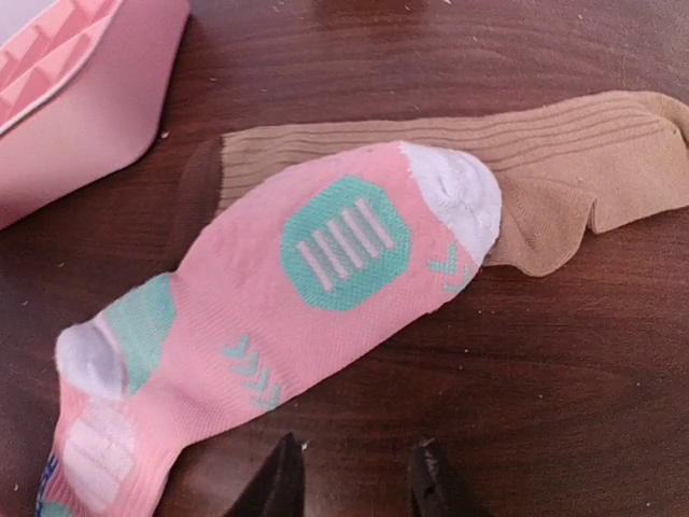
How far across, left or right, is the pink tray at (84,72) from the jaws?
Answer: 0.138 m to the left
Side offset from my fingertips to the tan-brown sock?
Answer: 0.124 m to the right
How far does the hand have to reach forward to get level with the pink tray?
Answer: 0.099 m
What is the forward (approach-axis) distance from the jaw tips to the tan-brown sock?
Answer: 0.095 m
In the camera's picture, would you move the gripper up or down to point at the pink tray?
Answer: Up
